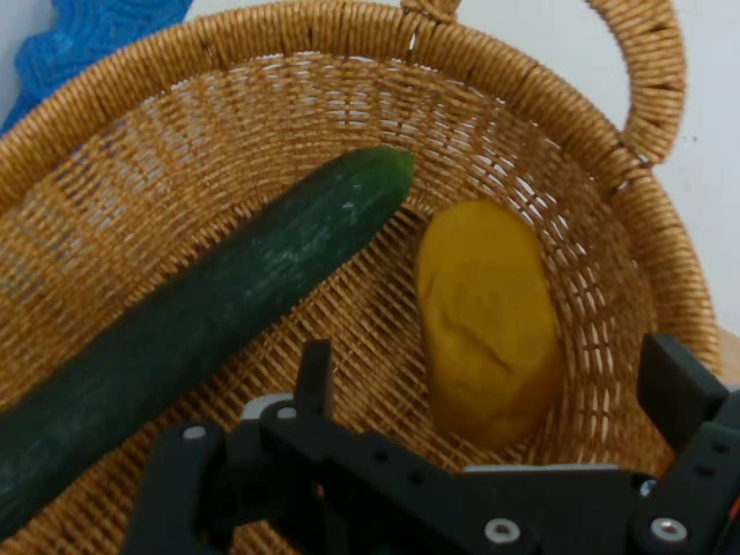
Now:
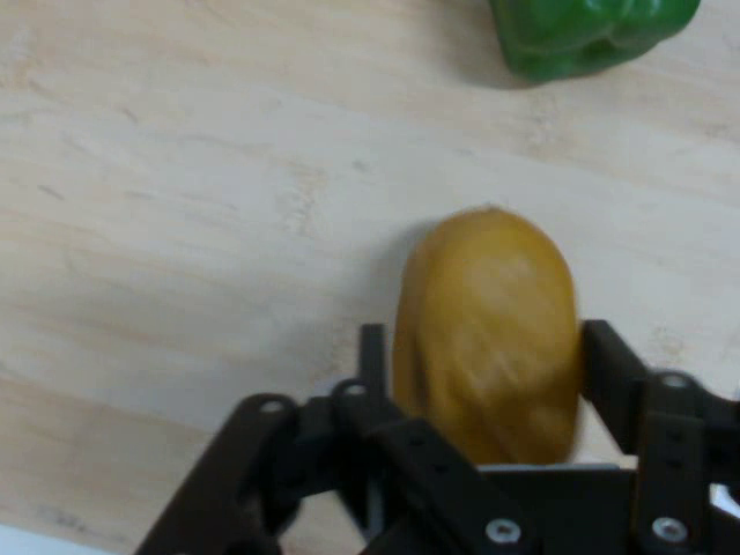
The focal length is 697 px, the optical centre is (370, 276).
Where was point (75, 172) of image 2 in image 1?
out of view
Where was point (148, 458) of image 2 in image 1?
out of view
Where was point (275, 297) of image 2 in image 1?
out of view
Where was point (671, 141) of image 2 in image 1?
out of view
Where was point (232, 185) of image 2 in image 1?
out of view
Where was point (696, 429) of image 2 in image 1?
on the gripper
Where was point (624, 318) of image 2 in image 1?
out of view
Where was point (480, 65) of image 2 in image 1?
out of view
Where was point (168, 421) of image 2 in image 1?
out of view
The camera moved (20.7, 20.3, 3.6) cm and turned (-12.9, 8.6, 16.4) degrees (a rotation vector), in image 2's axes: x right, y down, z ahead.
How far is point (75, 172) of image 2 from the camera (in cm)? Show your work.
In image 1: out of view, so can't triangulate
Estimated depth ≈ 24.1 cm
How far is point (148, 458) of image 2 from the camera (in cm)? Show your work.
In image 1: out of view, so can't triangulate
Estimated depth ≈ 23.2 cm
